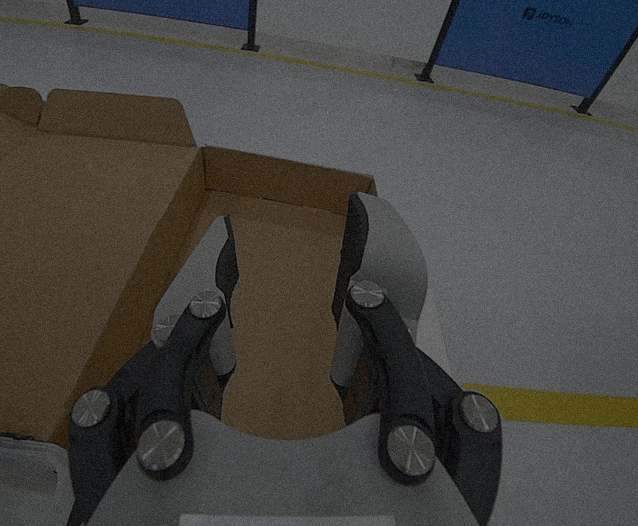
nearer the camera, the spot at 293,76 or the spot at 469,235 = the spot at 469,235
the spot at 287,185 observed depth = 0.42 m
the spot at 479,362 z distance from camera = 1.11 m
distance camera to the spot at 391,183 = 1.63 m
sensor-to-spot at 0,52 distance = 1.78 m
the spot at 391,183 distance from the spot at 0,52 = 2.45 m
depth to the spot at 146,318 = 0.30 m
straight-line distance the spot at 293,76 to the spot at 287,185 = 2.13 m
